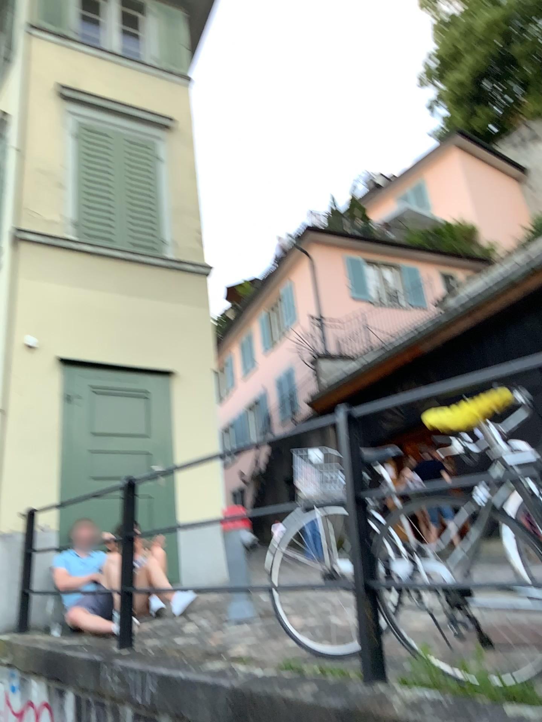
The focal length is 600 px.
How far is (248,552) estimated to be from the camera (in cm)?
402

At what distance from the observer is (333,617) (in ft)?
12.1

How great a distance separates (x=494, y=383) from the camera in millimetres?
1860

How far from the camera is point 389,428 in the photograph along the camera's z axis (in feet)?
7.27

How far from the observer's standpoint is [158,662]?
2775 mm

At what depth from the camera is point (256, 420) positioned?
2740 millimetres

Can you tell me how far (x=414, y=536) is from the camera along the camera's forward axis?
2.53 m

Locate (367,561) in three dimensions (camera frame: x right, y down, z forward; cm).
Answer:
(45, 97, 279)

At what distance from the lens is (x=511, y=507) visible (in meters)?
1.89

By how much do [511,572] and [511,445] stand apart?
3.58 feet

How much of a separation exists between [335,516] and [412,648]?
3.03 feet

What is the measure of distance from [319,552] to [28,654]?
213 cm

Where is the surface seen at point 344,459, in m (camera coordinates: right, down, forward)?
(0.36, 0.51, 2.87)

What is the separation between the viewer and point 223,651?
3.57m

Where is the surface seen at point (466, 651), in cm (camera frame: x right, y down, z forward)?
(87, 132, 266)
